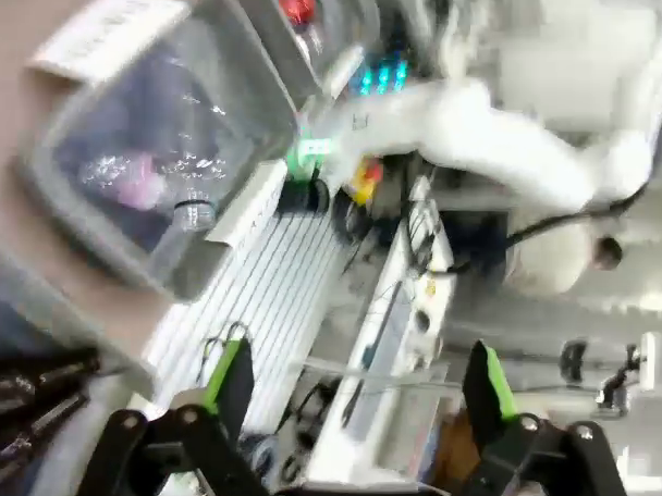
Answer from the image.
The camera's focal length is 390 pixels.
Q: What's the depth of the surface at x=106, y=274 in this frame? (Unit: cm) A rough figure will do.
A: 38 cm.
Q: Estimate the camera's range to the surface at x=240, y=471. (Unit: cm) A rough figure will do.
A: 8 cm.
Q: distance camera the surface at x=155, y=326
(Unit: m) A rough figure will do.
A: 0.43 m.
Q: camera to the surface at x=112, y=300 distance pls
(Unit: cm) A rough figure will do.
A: 38 cm.
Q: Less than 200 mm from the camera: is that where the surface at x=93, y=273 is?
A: No.
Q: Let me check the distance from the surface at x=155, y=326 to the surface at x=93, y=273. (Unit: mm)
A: 103 mm.
